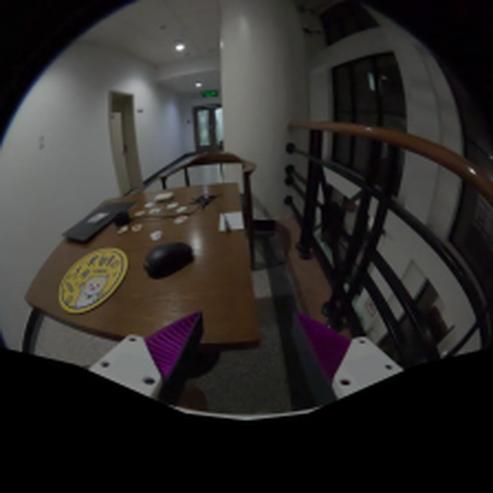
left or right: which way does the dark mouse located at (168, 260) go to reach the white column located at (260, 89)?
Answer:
Right
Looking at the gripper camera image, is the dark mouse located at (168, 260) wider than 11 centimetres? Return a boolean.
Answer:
False
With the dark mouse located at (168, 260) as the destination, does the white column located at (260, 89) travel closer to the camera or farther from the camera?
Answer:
Closer
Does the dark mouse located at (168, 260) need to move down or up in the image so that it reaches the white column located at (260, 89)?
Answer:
Up
